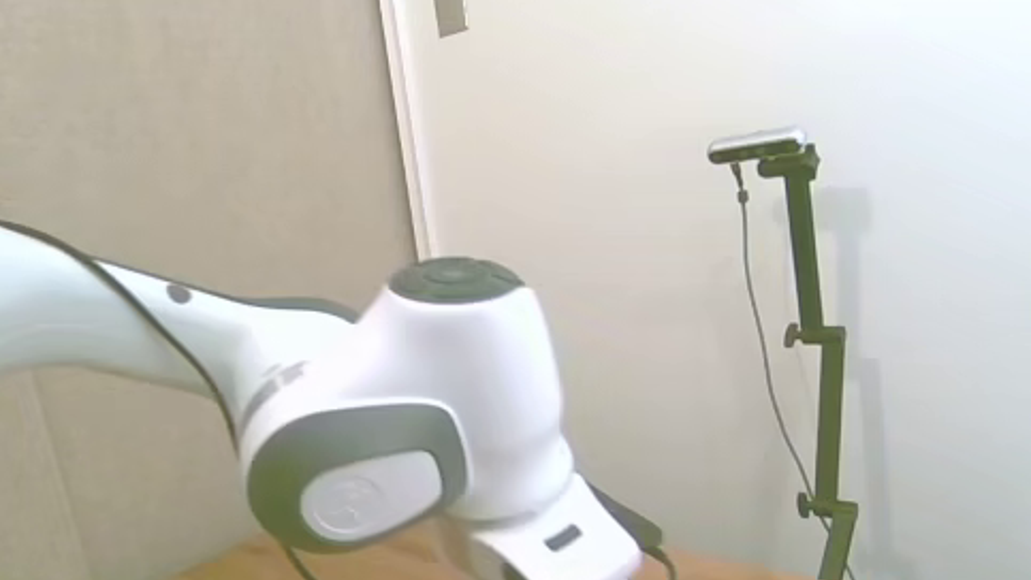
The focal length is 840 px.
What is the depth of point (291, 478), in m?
0.399
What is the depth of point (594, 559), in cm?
45.1
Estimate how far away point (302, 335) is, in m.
0.475
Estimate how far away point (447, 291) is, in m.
0.410
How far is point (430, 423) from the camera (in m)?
0.409
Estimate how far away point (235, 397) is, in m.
0.492
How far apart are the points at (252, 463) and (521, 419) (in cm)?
13.6
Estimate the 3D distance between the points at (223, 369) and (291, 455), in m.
0.122
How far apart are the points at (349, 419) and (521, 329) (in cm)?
9.6
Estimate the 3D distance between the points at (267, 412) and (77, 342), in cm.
11.7
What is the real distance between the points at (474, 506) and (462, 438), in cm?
5.4
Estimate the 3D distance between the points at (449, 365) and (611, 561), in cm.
14.0
